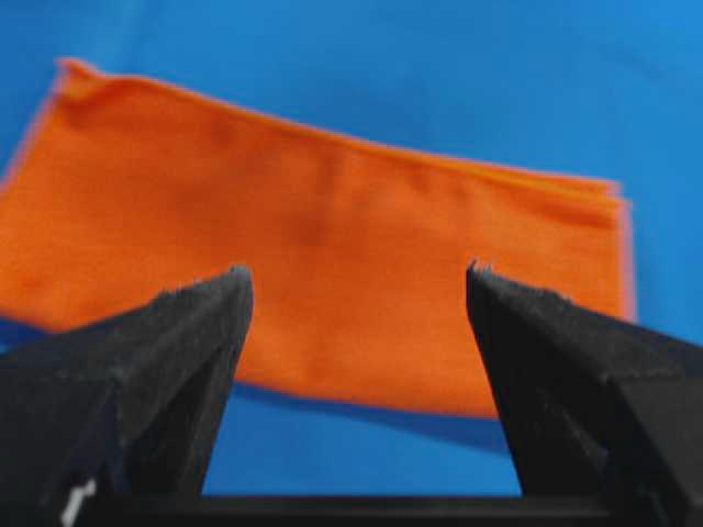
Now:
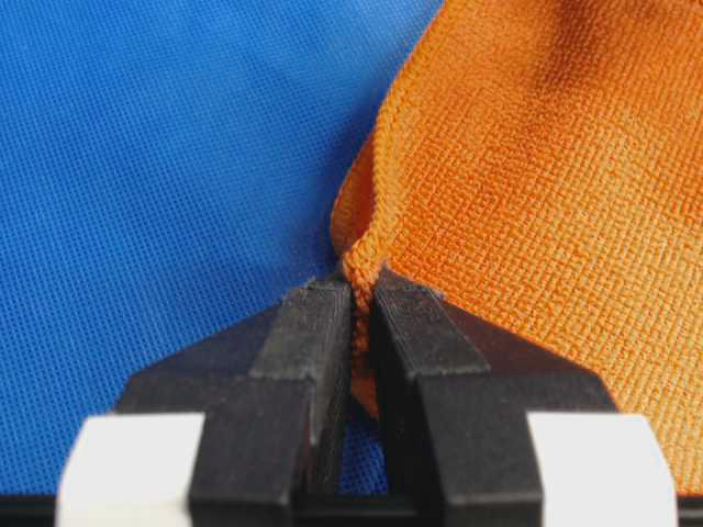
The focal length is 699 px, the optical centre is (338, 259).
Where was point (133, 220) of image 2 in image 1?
out of view
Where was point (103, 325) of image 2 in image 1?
out of view
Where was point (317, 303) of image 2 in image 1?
on the gripper
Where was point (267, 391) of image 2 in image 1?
on the gripper
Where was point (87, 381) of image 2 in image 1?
out of view
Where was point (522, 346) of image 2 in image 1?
on the gripper
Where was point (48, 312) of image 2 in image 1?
out of view
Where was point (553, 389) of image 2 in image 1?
out of view
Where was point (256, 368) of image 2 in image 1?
on the gripper
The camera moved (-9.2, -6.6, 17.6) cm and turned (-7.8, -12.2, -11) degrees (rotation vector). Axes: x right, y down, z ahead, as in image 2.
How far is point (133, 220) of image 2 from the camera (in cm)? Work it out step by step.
Match in image 1: out of view, so can't triangulate
Estimated depth ≈ 17.0 cm
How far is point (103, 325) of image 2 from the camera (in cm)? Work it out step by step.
Match in image 1: out of view, so can't triangulate
Estimated depth ≈ 16.0 cm
